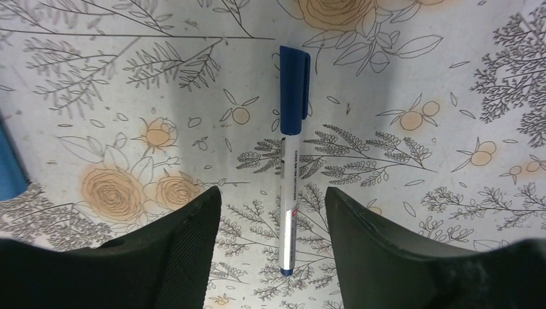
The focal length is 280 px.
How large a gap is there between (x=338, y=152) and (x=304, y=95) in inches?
1.48

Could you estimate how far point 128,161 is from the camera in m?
0.161

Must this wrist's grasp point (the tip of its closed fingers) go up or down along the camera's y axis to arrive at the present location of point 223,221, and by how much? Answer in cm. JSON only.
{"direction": "down", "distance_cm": 2.3}

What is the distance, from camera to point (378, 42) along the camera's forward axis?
129mm

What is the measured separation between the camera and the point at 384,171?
0.158 m

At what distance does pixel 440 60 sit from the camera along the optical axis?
0.432ft

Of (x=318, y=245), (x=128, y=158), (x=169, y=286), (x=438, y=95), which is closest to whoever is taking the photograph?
(x=169, y=286)

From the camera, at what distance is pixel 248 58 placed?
0.442 ft

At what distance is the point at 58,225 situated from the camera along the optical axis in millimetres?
184

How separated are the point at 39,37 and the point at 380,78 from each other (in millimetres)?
167

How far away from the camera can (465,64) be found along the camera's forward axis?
132mm

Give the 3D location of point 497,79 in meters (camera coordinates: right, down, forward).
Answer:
(0.108, -0.038, 0.134)

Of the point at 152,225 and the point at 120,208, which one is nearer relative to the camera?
the point at 152,225

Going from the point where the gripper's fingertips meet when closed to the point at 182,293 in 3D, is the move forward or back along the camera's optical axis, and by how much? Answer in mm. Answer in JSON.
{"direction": "back", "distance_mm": 60}

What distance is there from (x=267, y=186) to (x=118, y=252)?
0.361 feet

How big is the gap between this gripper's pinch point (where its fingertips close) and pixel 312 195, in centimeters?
2.9

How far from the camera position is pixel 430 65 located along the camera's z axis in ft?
0.436

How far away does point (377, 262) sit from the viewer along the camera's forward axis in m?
0.075

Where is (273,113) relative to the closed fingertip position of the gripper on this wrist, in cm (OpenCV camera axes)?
(0.0, -4.1, -0.3)

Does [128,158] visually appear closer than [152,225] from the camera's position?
No

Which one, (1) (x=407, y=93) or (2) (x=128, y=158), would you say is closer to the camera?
(1) (x=407, y=93)

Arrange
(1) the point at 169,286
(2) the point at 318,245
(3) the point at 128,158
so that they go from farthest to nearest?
(2) the point at 318,245 > (3) the point at 128,158 > (1) the point at 169,286

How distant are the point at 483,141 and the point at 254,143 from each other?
0.124 metres

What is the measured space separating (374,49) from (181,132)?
10.7 centimetres

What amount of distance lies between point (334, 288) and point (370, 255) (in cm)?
13.6

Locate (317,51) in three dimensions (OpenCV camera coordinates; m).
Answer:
(0.020, -0.050, 0.132)

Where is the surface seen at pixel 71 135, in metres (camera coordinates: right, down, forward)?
(-0.115, -0.013, 0.155)
